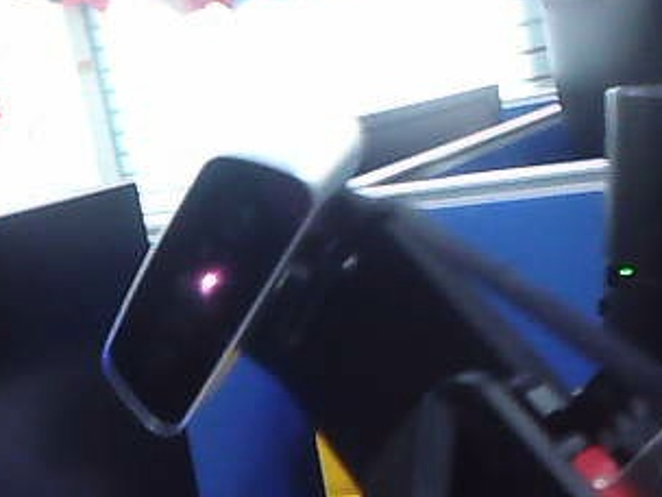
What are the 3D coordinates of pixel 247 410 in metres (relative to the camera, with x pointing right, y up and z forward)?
(-0.067, -0.130, 0.802)

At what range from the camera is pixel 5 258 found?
1.528 ft

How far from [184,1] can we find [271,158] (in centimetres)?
274.2

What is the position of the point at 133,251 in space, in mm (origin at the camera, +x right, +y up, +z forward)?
(-108, -2, 538)

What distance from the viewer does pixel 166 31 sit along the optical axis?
112.19 inches

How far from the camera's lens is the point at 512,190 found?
0.811m

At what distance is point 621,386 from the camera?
0.162 metres

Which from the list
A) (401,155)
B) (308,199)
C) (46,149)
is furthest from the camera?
(46,149)

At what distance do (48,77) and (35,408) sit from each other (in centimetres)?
279.2

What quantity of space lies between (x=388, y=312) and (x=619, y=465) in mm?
53

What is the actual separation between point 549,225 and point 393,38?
1812 millimetres

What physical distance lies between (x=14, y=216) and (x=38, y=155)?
2.845 m

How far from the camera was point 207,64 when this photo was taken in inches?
110.55

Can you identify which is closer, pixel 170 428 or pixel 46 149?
pixel 170 428

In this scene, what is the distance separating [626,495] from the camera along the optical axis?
151 millimetres

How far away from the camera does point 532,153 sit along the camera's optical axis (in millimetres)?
1200

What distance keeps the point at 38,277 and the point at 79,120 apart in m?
2.696

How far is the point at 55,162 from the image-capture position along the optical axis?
10.342 feet

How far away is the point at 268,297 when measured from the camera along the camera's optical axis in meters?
0.199

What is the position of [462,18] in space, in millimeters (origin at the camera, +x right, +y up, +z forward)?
(326, 568, 2417)

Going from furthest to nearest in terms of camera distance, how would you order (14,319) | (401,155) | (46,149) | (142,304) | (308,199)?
(46,149) → (401,155) → (14,319) → (142,304) → (308,199)

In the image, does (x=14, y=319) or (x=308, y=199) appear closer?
(x=308, y=199)

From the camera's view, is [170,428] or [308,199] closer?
[308,199]
